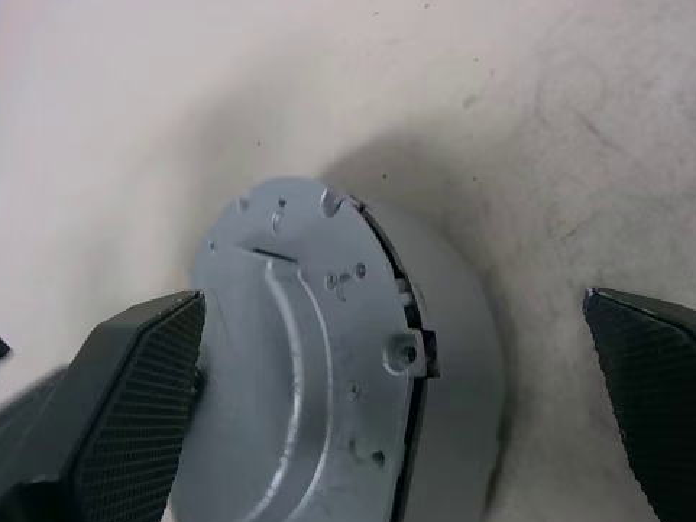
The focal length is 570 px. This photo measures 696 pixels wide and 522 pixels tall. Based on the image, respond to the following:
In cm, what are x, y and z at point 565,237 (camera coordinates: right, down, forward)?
(4.2, -0.4, 11.3)

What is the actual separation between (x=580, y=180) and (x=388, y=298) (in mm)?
47

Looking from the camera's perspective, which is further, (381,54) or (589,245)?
(381,54)

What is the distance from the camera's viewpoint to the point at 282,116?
7.56 inches

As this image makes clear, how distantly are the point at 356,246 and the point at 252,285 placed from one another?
0.03m

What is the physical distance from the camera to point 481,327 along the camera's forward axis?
0.11 metres

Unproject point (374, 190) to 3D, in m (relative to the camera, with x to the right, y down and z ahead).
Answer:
(0.007, -0.019, 0.154)

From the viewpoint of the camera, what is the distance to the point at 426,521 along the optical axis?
9.9cm

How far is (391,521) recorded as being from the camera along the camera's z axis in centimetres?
9.2

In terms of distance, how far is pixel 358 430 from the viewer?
0.10 m

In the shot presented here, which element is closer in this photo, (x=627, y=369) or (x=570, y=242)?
(x=627, y=369)

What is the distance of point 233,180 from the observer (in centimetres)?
20.9

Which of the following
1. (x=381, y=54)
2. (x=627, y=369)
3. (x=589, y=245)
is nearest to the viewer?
(x=627, y=369)

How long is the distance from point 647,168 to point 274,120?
0.414 ft

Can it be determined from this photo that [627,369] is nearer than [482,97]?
Yes

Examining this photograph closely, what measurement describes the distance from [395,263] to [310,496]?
0.148 ft

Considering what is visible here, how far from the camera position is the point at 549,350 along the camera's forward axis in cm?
11.1

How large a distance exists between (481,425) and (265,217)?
0.06 metres

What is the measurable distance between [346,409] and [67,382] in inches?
1.89

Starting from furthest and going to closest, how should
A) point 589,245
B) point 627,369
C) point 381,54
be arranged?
point 381,54
point 589,245
point 627,369

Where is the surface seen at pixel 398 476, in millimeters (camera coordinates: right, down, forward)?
(8, 34, 91)

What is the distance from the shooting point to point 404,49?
0.15m

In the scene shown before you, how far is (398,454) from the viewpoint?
3.53 inches
